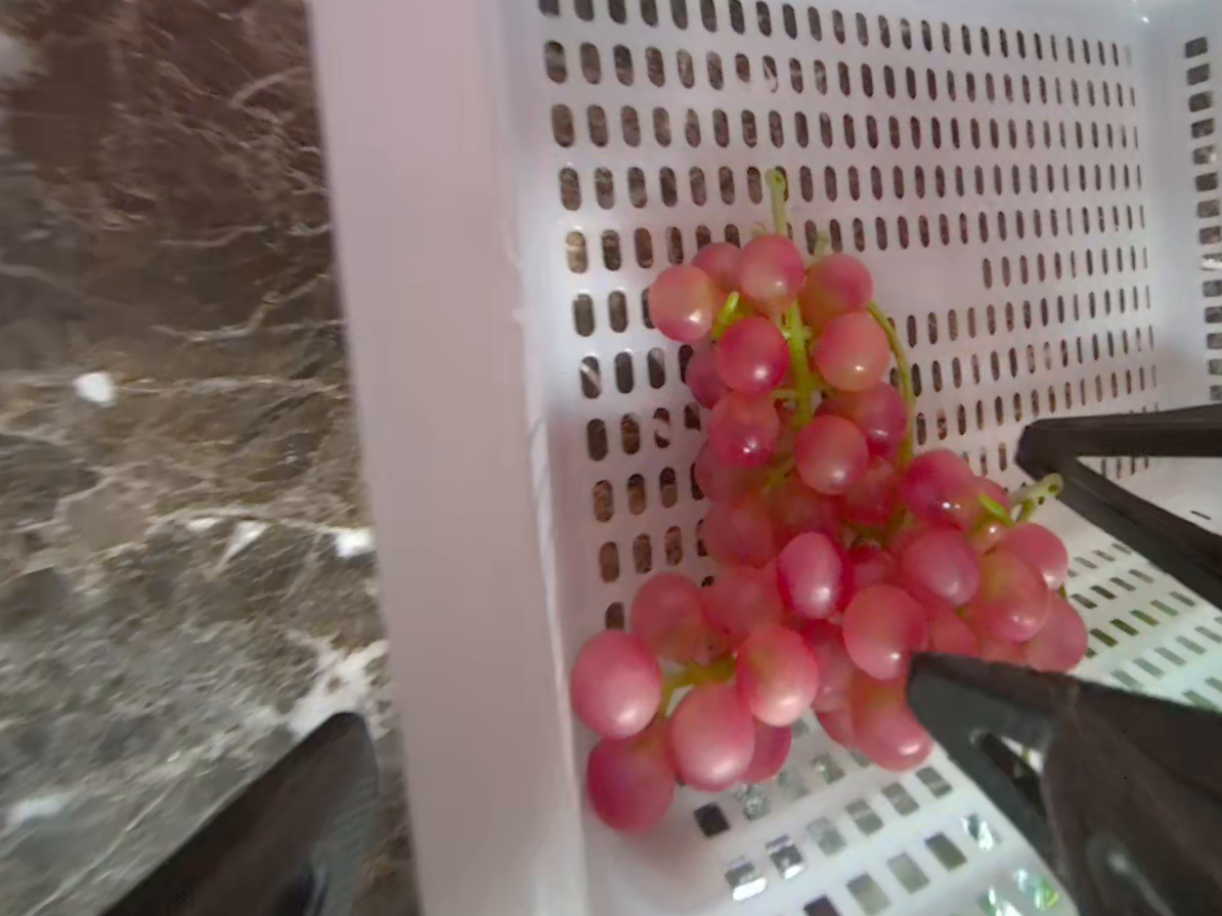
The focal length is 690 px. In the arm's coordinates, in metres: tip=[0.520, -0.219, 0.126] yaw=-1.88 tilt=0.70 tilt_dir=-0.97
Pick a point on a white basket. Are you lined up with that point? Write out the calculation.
White basket: at (1161, 60)
Spot straight below the gripper: (586, 632)
Gap right in the picture ≈ 0.263 m
Gap up in the picture ≈ 0.182 m
Picture right, in the arm's axes = (cos(yaw), sin(yaw)) = (cos(-1.88), sin(-1.88)) = (-0.304, -0.953)
Picture up, in the arm's axes = (-sin(yaw), cos(yaw)) = (0.953, -0.304)
Move = gap right · picture right + gap up · picture up = 0.263 · (-0.304, -0.953) + 0.182 · (0.953, -0.304) = (0.093, -0.306) m
New position = tip + move = (0.520, -0.219) + (0.093, -0.306) = (0.613, -0.525) m
Length of the move = √(0.093² + (-0.306)²) = 0.320 m
Lined up (within 0.02 m)? 0.320 ≥ 0.02, so no
